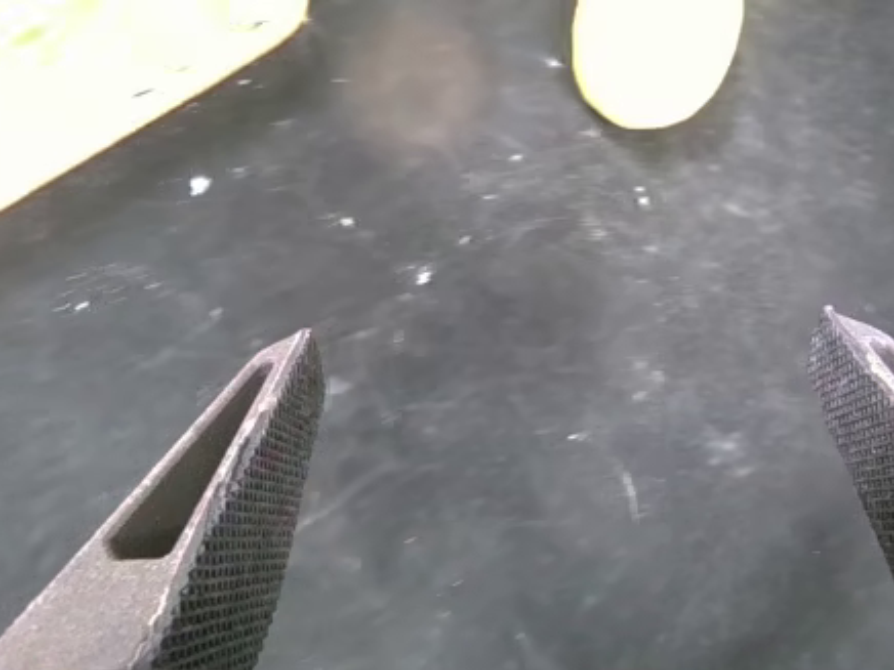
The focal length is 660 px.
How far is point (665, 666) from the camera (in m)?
0.237
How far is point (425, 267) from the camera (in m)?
0.260
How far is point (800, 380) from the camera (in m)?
0.277
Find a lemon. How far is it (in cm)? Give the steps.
Pixel: (657, 58)
Edges: (571, 64), (730, 64)
Span in pixels = 730 - 571 = 159 px
True span ≈ 6.7 cm
Depth = focal length × true span / span in pixels = 660 × 6.7 / 159 = 27.8 cm
